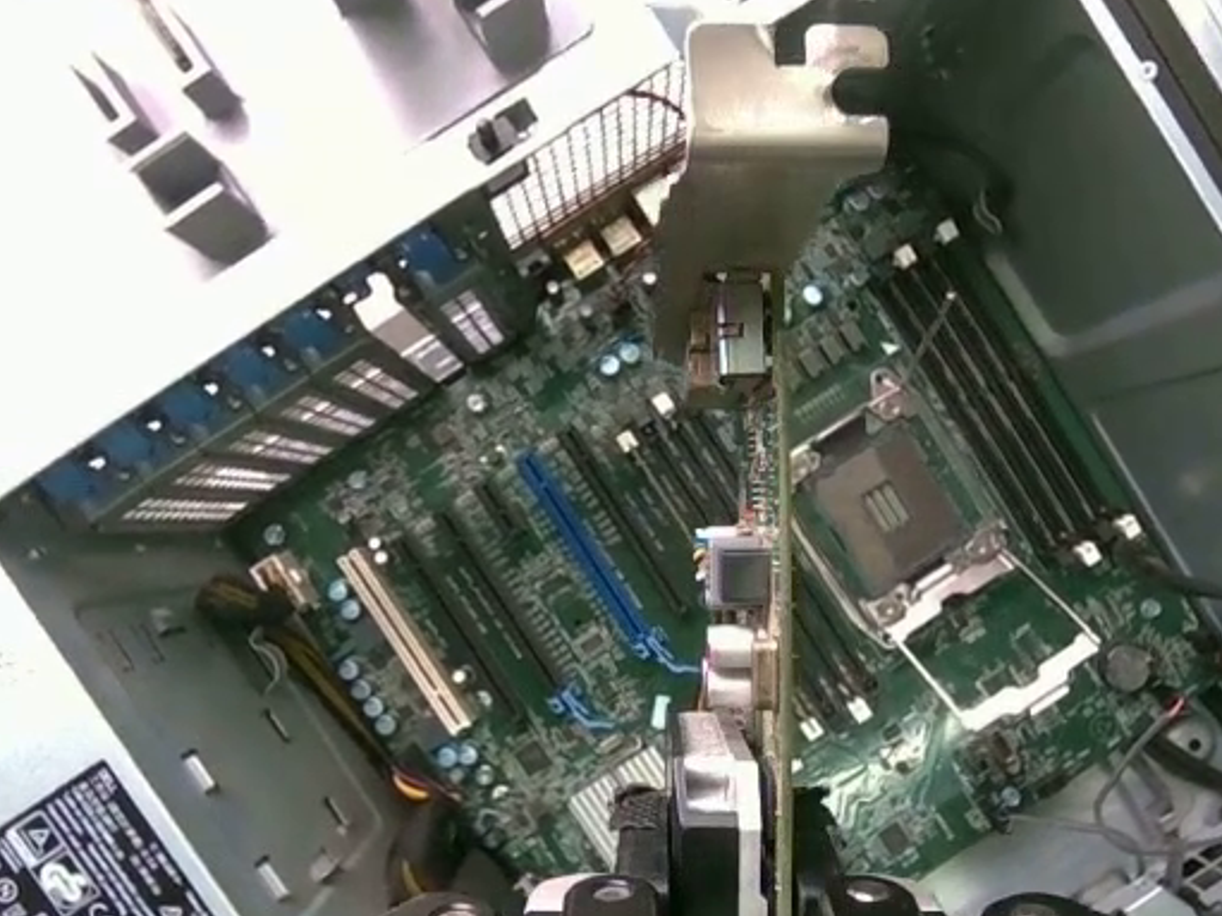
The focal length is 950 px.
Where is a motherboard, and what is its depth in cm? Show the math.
Pixel: (505, 582)
Endpoints: (542, 306), (941, 862)
Size in the image = sqrt((941 - 542)^2 + (862 - 306)^2) = 684 px
Real size: about 28.9 cm
Depth = focal length * real size / size in the image = 950 * 28.9 / 684 = 40.1 cm
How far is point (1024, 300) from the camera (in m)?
0.393
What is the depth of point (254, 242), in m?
0.405
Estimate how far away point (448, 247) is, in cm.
27.9
